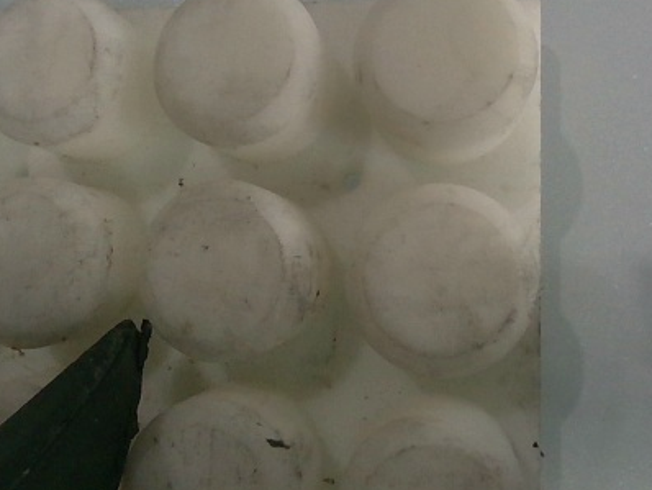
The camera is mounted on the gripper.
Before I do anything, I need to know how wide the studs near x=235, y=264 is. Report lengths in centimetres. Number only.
2.7

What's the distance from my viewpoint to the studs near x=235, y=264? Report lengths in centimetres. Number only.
9.3

